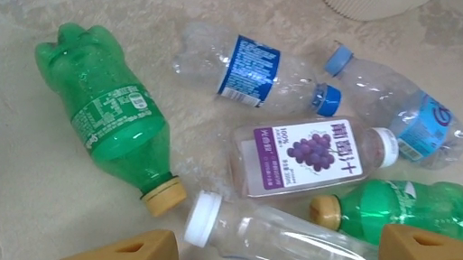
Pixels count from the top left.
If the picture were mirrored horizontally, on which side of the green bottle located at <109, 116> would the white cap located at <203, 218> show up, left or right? left
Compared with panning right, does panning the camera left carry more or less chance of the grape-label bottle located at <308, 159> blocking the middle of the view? less
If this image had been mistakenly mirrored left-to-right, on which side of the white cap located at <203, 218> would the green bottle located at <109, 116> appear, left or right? right
